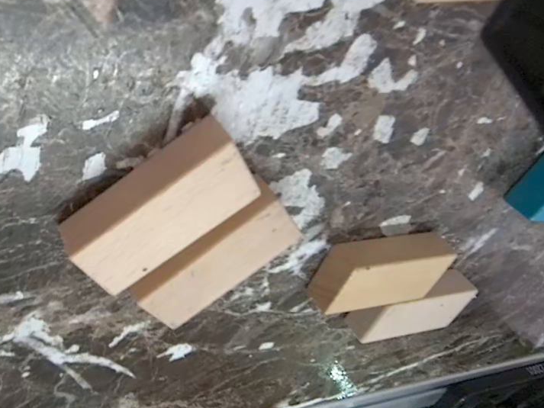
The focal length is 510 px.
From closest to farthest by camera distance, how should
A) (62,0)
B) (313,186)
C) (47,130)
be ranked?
(62,0), (47,130), (313,186)

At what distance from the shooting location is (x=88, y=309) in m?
0.194

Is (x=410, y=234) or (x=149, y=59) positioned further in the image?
(x=410, y=234)

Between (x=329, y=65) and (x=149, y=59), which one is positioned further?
(x=329, y=65)

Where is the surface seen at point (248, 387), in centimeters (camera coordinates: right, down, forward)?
(-1.7, 9.6, 31.4)

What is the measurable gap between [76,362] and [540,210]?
8.40 inches

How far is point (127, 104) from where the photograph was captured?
0.141 m

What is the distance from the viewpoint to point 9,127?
12.3cm

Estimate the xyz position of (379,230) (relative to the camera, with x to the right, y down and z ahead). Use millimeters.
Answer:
(42, 10, 263)

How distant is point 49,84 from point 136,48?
25mm

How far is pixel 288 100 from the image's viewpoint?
6.93 inches

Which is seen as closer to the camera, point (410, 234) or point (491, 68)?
point (491, 68)

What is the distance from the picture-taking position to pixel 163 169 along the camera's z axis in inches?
6.10

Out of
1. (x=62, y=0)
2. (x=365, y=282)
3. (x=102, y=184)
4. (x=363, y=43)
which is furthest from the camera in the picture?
(x=365, y=282)

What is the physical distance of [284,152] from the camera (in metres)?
0.193

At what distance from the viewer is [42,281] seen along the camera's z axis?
170mm

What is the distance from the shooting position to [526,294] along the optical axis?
41.1 centimetres

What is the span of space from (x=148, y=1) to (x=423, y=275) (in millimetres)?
194

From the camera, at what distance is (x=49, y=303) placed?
18.0 centimetres

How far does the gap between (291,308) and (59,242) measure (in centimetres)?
13.8

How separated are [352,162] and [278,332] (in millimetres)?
105

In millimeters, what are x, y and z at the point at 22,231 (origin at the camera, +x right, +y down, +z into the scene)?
(-77, 9, 150)

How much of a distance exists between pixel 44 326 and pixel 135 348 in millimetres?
51
